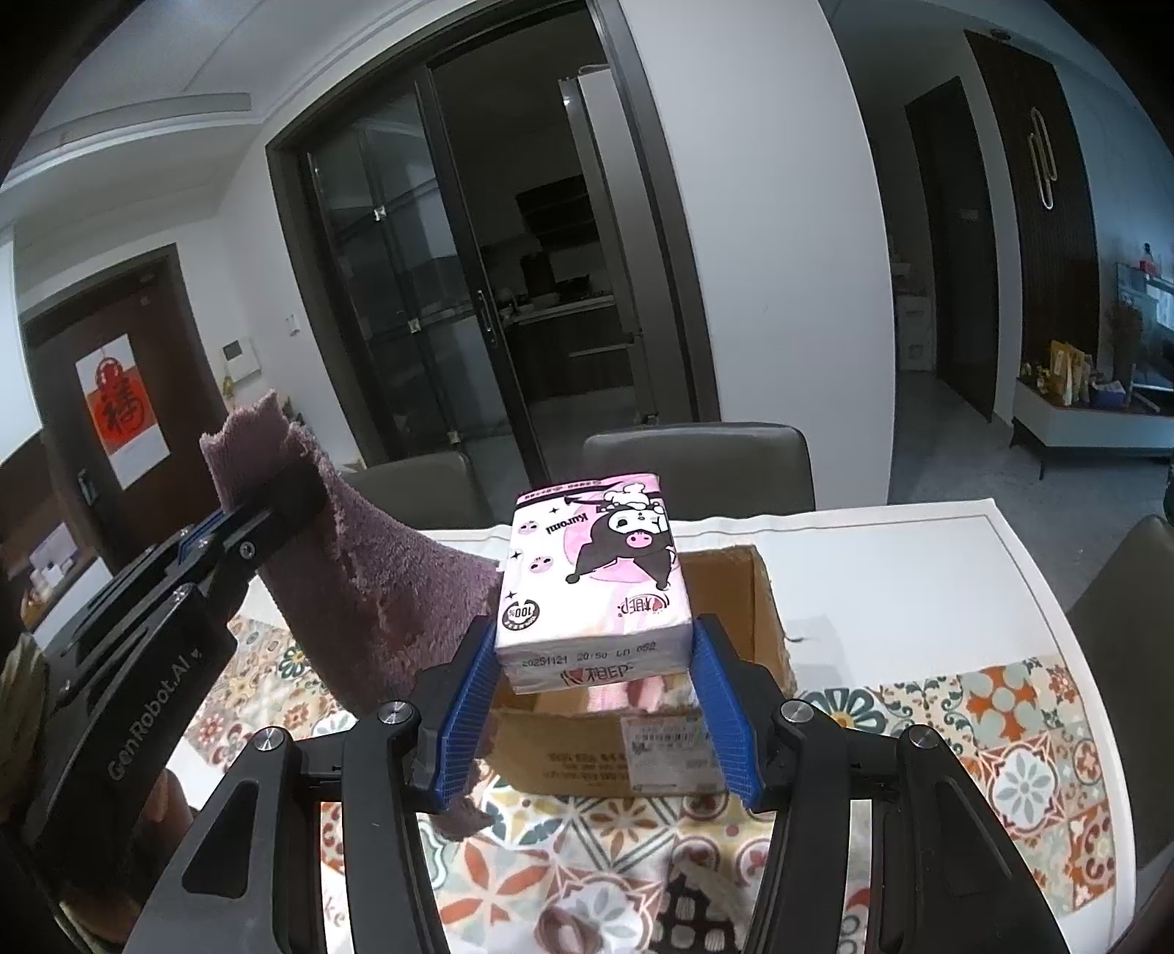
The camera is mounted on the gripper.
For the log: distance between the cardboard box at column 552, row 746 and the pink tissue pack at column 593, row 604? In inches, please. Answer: about 8.4 inches
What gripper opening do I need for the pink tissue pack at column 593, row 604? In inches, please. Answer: about 1.9 inches
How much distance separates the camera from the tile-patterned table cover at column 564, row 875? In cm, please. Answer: about 26.9 centimeters
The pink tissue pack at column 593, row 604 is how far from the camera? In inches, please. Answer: about 4.4 inches
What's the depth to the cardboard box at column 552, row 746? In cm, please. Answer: about 27.3 centimeters
